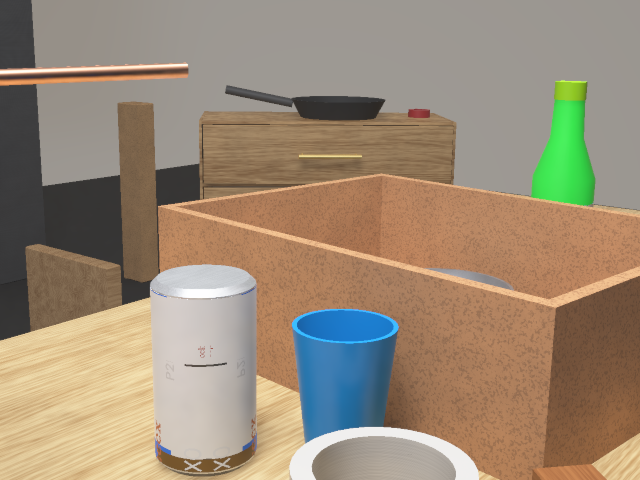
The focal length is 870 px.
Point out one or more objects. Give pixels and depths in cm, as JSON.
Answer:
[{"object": "cup", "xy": [343, 368], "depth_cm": 52.5}]

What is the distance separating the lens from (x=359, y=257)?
1.987ft

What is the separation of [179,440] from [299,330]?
0.100 metres

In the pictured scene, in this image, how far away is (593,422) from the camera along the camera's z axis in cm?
55.9

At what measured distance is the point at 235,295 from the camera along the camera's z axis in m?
0.522

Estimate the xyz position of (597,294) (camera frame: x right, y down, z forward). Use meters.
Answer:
(0.170, 0.033, 0.532)

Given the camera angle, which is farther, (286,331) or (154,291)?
(286,331)

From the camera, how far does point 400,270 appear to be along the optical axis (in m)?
0.580

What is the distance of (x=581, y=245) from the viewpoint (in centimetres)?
80.2

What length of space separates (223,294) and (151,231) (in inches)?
116.87

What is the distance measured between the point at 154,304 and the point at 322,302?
0.150 m

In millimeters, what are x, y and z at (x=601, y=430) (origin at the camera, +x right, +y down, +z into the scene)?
(184, 125, 570)

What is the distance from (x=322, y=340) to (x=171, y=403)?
0.101 metres

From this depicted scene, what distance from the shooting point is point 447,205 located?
907mm

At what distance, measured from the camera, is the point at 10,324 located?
9.588 feet

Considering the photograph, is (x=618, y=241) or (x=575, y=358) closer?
(x=575, y=358)

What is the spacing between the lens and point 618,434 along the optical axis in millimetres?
590

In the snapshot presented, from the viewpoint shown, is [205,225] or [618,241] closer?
[205,225]
